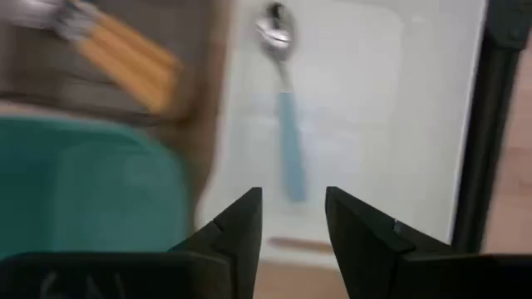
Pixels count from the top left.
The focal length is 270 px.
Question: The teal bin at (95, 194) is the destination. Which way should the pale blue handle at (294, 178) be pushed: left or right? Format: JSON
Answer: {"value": "left"}

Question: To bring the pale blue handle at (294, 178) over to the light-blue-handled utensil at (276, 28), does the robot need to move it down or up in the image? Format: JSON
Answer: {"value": "up"}

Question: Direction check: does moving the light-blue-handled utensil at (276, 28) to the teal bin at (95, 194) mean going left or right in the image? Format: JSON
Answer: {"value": "left"}

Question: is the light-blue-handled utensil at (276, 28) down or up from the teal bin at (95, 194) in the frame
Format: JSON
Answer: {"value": "up"}

